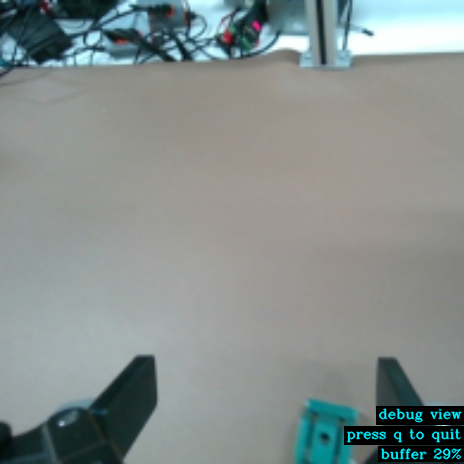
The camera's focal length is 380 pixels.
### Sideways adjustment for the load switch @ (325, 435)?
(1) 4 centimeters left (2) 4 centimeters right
2

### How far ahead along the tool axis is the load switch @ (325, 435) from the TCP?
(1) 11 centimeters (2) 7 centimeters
1

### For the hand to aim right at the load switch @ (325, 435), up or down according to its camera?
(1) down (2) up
1

